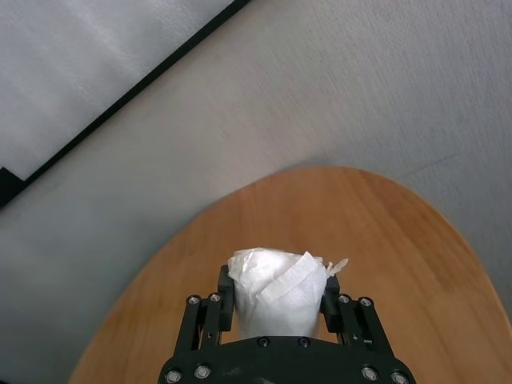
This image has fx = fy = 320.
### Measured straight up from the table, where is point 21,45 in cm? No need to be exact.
It's 38 cm up.

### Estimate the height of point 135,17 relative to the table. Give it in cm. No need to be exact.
Its height is 31 cm.

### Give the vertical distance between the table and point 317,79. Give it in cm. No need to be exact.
It's 10 cm up.

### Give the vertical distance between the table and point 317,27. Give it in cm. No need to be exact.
Its height is 16 cm.

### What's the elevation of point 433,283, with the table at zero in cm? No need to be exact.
Its height is 0 cm.

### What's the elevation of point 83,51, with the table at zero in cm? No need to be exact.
It's 33 cm up.

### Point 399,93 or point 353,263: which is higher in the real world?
It's point 399,93.

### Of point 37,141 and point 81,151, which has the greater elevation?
Point 37,141 is higher.

